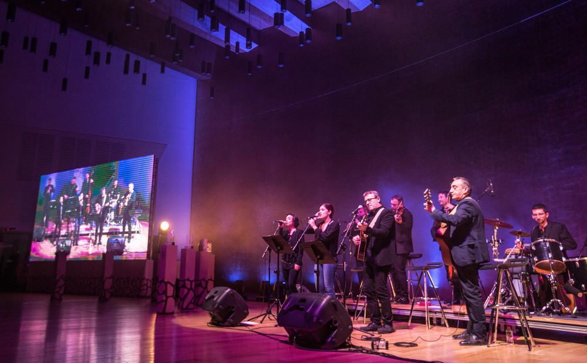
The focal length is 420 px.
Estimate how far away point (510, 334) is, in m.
4.059
